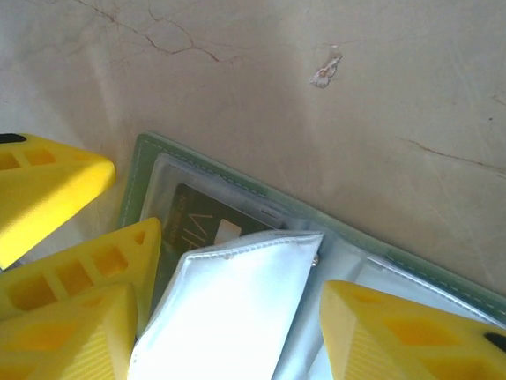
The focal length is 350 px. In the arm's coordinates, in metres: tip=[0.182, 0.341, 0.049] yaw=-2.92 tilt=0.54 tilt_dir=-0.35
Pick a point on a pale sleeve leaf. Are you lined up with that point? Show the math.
Pale sleeve leaf: pixel (226, 309)
Going straight down, the gripper lands at: (227, 299)
Gap right in the image ~ -0.001 m
Gap up in the image ~ -0.006 m
Image right, in the arm's axes = (cos(yaw), sin(yaw)) = (cos(-2.92), sin(-2.92)) = (-0.976, -0.220)
Image up, in the arm's axes = (-sin(yaw), cos(yaw)) = (0.220, -0.976)
Move = gap right * image right + gap up * image up = -0.001 * (-0.976, -0.220) + (-0.006) * (0.220, -0.976) = (0.000, 0.006) m
Goal = tip + move = (0.182, 0.341) + (0.000, 0.006) = (0.182, 0.347) m
Length of the move = sqrt(0.000**2 + 0.006**2) = 0.006 m
Lined up (within 0.02 m)? 0.006 < 0.02, so yes
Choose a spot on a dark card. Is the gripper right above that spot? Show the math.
Dark card: pixel (199, 221)
Going straight down, the gripper lands at: (227, 299)
Gap right in the image ~ -0.030 m
Gap up in the image ~ 0.006 m
Image right, in the arm's axes = (cos(yaw), sin(yaw)) = (cos(-2.92), sin(-2.92)) = (-0.976, -0.220)
Image up, in the arm's axes = (-sin(yaw), cos(yaw)) = (0.220, -0.976)
Move = gap right * image right + gap up * image up = -0.030 * (-0.976, -0.220) + 0.006 * (0.220, -0.976) = (0.031, 0.001) m
Goal = tip + move = (0.182, 0.341) + (0.031, 0.001) = (0.213, 0.342) m
Length of the move = sqrt(0.031**2 + 0.001**2) = 0.031 m
Lined up (within 0.02 m)? 0.031 >= 0.02, so no
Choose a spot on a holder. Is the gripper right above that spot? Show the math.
Holder: pixel (136, 177)
Going straight down, the gripper lands at: (227, 299)
Gap right in the image ~ -0.062 m
Gap up in the image ~ 0.021 m
Image right, in the arm's axes = (cos(yaw), sin(yaw)) = (cos(-2.92), sin(-2.92)) = (-0.976, -0.220)
Image up, in the arm's axes = (-sin(yaw), cos(yaw)) = (0.220, -0.976)
Move = gap right * image right + gap up * image up = -0.062 * (-0.976, -0.220) + 0.021 * (0.220, -0.976) = (0.065, -0.007) m
Goal = tip + move = (0.182, 0.341) + (0.065, -0.007) = (0.247, 0.334) m
Length of the move = sqrt(0.065**2 + (-0.007)**2) = 0.065 m
Lined up (within 0.02 m)? 0.065 >= 0.02, so no
